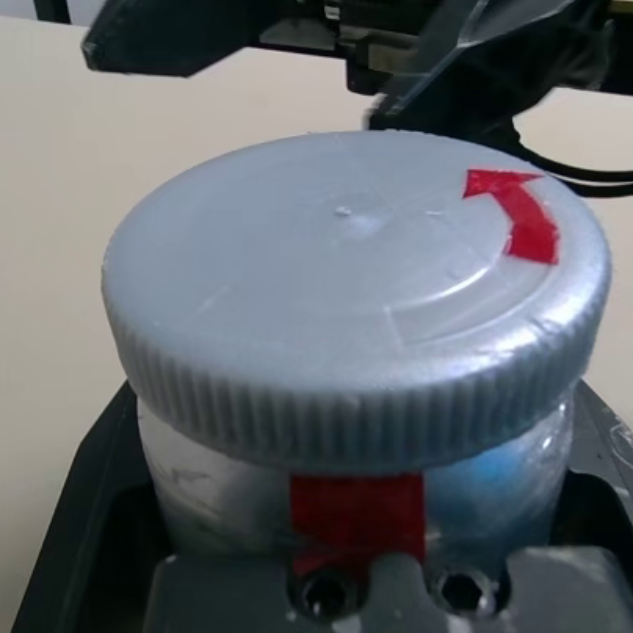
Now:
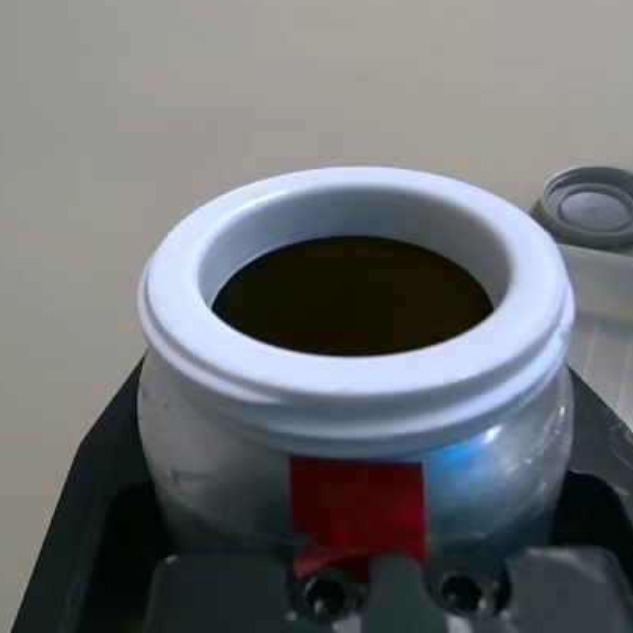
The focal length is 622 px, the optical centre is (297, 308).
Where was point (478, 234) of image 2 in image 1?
moved
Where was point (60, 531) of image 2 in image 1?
on the gripper
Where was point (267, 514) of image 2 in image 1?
on the gripper
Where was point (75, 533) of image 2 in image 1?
on the gripper
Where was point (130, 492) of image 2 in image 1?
on the gripper
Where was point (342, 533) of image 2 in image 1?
on the gripper
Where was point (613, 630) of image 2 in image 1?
on the gripper
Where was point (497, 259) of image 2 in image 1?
moved
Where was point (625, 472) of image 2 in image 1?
on the gripper
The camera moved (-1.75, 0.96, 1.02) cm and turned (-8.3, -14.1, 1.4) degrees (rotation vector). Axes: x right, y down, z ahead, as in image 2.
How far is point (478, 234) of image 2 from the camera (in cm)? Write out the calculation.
In image 1: it moved, so can't triangulate
Depth ≈ 8.3 cm
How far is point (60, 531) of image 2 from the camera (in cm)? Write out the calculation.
In image 1: it moves with the camera, so can't triangulate
Depth ≈ 7.2 cm
